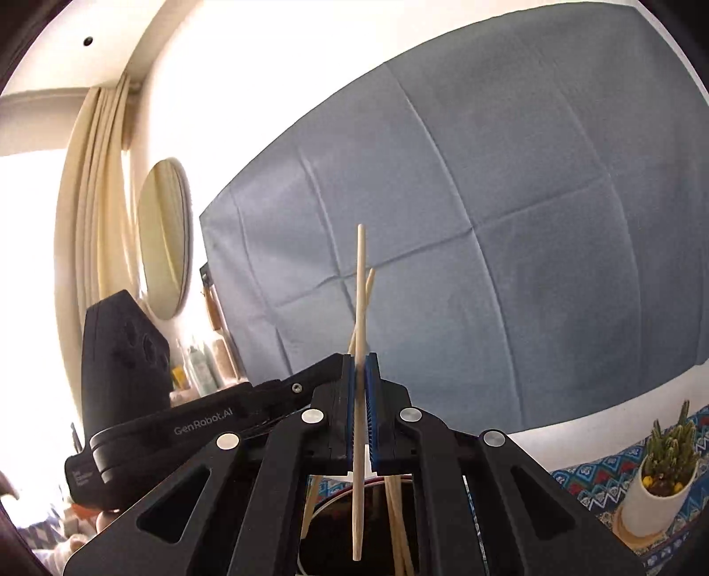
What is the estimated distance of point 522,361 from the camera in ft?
0.989

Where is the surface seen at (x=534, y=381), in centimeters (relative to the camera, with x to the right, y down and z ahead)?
(24.3, 11.6, 29.6)

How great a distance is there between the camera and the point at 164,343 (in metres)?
0.174

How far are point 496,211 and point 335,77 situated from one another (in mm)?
351

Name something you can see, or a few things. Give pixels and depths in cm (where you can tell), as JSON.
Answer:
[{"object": "potted cactus", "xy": [665, 478]}, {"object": "mirror", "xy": [163, 239]}, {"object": "dark round holder", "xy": [328, 500], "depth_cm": 14.8}]

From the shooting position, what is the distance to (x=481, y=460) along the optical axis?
6.0 cm

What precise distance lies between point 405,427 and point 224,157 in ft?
2.226

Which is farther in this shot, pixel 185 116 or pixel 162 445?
pixel 185 116

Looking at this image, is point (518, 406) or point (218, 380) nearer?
point (518, 406)

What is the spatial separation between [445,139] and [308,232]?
0.262 m

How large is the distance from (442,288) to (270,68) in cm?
58.3

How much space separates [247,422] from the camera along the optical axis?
0.097 meters

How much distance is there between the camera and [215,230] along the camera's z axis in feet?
1.939

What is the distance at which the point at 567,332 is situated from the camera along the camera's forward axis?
26.5 centimetres

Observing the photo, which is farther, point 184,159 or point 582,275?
point 184,159

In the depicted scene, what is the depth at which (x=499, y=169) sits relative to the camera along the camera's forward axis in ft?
0.914

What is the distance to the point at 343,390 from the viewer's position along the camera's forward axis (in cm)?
9.5

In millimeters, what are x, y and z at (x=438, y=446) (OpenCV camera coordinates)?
(23, 41, 63)
